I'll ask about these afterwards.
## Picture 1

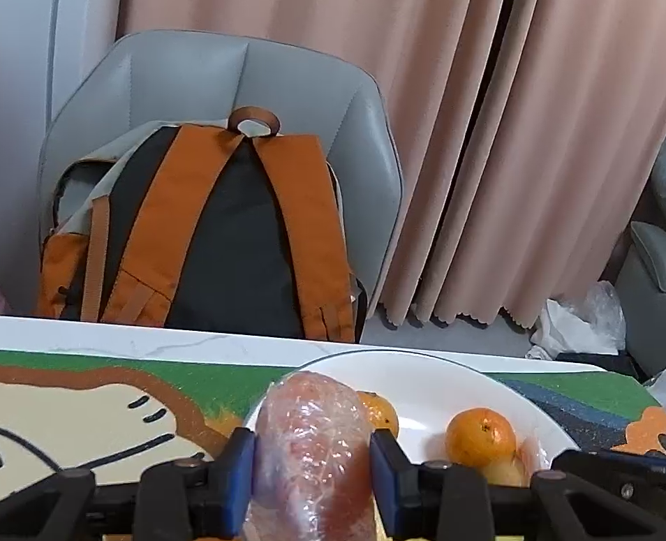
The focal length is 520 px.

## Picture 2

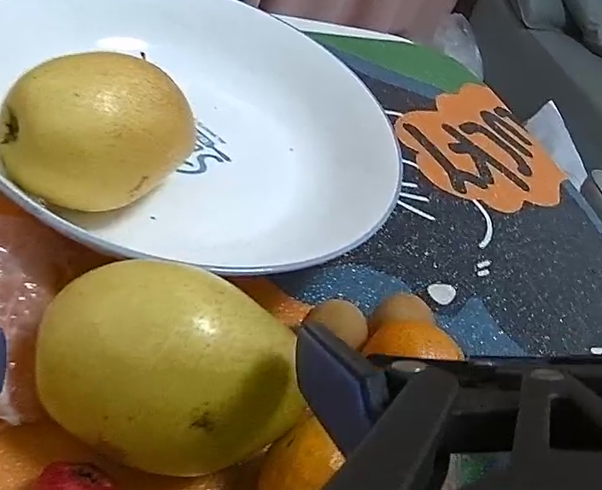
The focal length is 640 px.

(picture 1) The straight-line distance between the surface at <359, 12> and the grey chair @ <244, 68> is 0.69 m.
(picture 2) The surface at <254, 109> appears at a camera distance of 0.33 m.
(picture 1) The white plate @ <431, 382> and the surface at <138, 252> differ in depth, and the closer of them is the white plate @ <431, 382>.
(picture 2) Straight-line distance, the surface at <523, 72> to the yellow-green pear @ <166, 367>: 1.90 m.
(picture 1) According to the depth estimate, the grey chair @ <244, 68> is 0.69 m from the camera.
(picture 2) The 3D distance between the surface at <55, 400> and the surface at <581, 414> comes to 0.13 m.
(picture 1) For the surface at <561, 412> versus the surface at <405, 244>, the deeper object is the surface at <405, 244>.
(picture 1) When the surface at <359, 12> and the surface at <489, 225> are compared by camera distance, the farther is the surface at <489, 225>.
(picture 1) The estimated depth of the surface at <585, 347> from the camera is 1.76 m.
